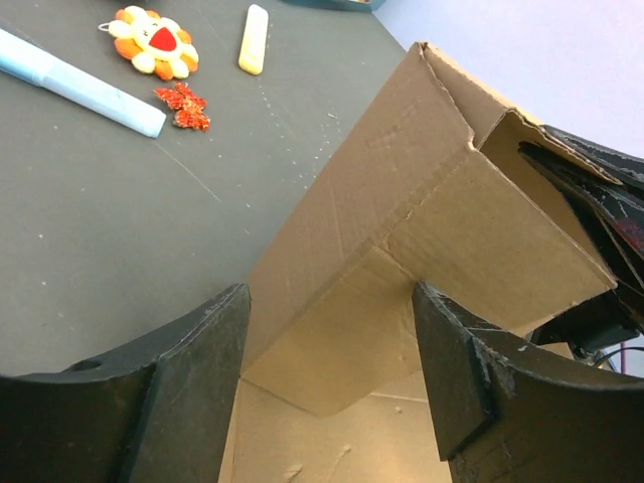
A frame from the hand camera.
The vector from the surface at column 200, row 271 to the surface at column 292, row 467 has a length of 12.7 cm.
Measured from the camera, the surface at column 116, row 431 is 6.1 cm away.
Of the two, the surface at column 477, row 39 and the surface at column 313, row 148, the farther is the surface at column 477, row 39.
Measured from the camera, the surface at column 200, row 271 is 24.9 cm away.
